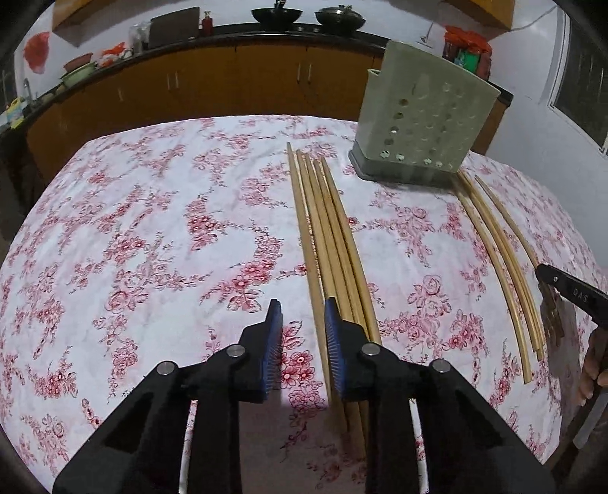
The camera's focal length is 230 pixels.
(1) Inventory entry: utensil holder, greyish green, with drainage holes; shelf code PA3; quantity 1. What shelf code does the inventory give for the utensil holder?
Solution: The shelf code given for the utensil holder is PA3.
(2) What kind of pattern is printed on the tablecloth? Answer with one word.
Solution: Floral
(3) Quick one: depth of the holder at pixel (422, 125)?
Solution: 179 millimetres
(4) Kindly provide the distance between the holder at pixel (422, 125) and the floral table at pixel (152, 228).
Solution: 255 millimetres
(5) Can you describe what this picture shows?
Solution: A black two-fingered gripper reaches over a table with a flowered cloth, where thin wooden sticks lie near a greyish-green holder with holes, with a kitchen counter behind.
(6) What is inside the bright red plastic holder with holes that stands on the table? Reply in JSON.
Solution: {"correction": "The holder with holes is greyish green, not bright red.", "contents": "Nothing can be seen sticking out of it, but its inside isn't clearly visible."}
